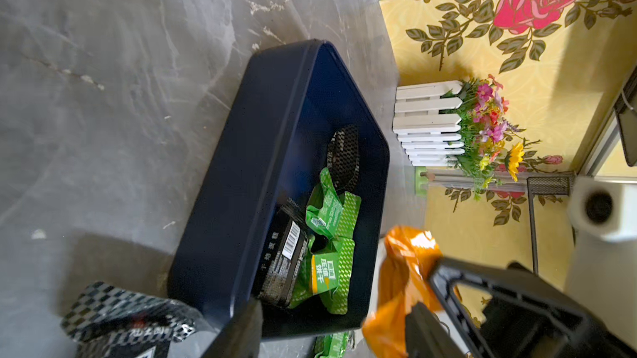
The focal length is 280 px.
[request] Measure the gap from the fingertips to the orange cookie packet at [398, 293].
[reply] Around 9.2 centimeters, I'd say.
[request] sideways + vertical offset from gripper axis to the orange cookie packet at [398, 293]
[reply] It's 4.3 centimeters right and 5.9 centimeters down.
